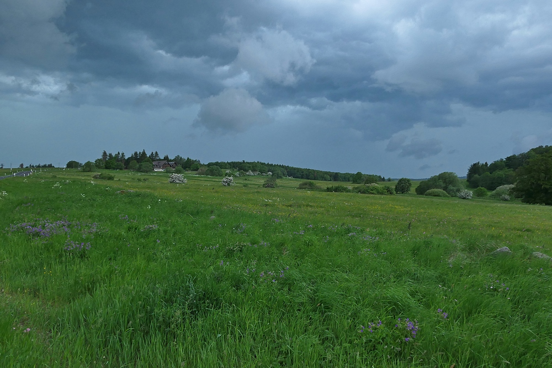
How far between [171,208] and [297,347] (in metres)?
12.6

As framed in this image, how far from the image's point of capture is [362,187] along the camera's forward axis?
6694 centimetres

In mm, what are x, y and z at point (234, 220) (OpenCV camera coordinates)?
(-1834, 1628, 11031)

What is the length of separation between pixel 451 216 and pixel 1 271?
25489 millimetres

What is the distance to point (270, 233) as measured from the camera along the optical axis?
359 inches

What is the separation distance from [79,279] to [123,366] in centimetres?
284

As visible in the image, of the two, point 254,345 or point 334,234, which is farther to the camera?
point 334,234

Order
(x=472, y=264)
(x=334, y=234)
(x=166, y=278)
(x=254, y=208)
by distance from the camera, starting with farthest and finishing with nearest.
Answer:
(x=254, y=208) > (x=334, y=234) > (x=472, y=264) > (x=166, y=278)

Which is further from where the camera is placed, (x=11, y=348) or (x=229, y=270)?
(x=229, y=270)

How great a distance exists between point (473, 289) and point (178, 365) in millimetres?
5336

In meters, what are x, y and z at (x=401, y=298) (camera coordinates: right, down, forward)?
(2.09, 1.91, 4.18)

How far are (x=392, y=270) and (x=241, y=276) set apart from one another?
355cm

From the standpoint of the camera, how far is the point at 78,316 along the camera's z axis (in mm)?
3713

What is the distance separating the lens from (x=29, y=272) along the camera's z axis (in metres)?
5.41

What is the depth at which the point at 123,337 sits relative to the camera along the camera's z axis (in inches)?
129

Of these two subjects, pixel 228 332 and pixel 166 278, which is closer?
pixel 228 332

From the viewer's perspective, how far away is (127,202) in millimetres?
16094

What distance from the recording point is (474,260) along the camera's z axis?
23.3 ft

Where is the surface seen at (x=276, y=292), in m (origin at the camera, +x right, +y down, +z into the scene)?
(0.01, 1.87, 4.34)

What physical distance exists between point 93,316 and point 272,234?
19.4ft

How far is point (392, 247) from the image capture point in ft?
24.7

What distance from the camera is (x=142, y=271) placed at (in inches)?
205

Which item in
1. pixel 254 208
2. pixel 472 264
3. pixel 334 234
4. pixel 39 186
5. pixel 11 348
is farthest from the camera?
pixel 39 186
